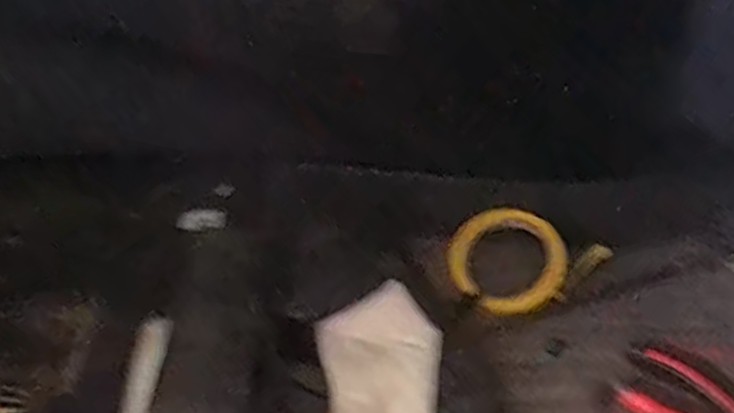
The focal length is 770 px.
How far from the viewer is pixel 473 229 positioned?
0.692 meters

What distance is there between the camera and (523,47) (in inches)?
26.08

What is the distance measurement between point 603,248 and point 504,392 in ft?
0.555

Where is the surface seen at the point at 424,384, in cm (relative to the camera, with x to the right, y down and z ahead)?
(4.5, 13.9, 60.1)

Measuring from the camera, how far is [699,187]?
691mm

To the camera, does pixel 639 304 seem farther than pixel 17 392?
Yes

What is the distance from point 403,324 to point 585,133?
24.4 centimetres

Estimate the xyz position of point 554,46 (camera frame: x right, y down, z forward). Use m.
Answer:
(0.161, -0.138, 0.662)

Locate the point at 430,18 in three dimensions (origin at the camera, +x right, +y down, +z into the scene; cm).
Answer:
(5.4, -16.0, 65.8)

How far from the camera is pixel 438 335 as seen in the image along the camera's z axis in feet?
2.086

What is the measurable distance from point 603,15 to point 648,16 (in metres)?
0.037

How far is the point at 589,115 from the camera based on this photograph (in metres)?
0.691

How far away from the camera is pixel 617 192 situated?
27.86 inches

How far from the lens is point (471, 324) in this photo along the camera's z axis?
2.144ft

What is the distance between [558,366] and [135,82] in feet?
1.418

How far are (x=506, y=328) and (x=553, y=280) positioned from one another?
59 millimetres

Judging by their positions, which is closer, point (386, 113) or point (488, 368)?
point (488, 368)

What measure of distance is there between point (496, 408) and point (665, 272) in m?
0.227

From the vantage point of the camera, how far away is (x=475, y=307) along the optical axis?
2.187ft

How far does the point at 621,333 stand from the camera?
2.252 ft

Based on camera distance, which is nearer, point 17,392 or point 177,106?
point 17,392
